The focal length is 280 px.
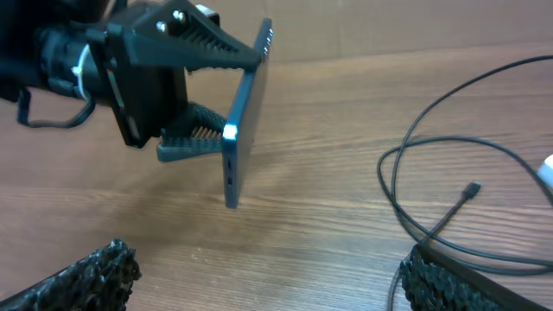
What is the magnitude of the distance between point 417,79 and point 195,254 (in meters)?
0.469

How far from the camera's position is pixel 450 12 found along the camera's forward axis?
0.516m

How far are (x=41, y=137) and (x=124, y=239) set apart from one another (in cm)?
43.0

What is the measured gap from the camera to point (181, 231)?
376mm

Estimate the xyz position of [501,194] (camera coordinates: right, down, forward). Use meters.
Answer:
(0.265, 0.047, 0.323)

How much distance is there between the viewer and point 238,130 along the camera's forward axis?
15.1 cm

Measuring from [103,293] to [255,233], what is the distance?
281 mm

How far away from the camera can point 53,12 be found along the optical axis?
212mm

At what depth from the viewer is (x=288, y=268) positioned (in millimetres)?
313

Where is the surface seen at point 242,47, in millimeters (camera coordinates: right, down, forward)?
(-21, -72, 190)

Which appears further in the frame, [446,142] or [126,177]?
[126,177]

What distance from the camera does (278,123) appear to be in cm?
49.5

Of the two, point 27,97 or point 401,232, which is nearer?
point 27,97

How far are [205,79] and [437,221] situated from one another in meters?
0.557

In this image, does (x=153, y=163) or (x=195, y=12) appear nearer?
(x=195, y=12)

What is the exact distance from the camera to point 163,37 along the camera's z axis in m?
0.168

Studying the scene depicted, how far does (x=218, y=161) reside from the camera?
458mm
